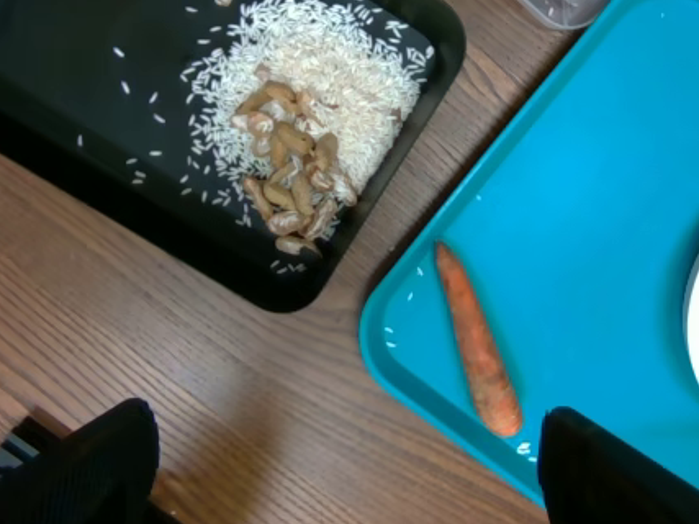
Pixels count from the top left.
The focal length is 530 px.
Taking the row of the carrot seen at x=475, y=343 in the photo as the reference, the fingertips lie below it.
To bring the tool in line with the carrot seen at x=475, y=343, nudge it right.
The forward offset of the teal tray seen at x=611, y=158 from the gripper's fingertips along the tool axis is 9 inches.
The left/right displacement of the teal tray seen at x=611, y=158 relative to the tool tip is 6 inches right.
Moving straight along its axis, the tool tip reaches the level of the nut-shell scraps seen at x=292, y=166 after 9 inches.
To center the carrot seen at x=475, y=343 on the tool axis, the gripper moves 3 inches right and 5 inches down.
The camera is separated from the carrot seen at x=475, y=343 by 12 inches.
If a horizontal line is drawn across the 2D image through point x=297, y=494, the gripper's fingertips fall above it.
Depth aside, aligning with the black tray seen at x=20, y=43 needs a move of 8 inches left and 2 inches up.
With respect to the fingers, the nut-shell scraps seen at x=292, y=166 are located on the left.
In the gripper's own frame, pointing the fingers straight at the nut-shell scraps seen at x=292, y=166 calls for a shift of 1 inch left and 1 inch down.
